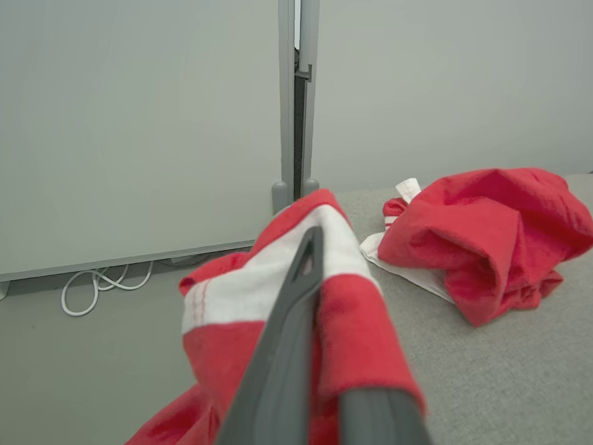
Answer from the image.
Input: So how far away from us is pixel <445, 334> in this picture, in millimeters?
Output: It's roughly 226 millimeters from the lens.
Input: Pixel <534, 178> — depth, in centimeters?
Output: Approximately 23.7 centimeters.
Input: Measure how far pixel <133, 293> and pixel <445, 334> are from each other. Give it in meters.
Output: 0.748 meters or so.
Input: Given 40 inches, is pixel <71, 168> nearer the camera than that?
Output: yep
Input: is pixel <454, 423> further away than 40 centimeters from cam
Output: nope
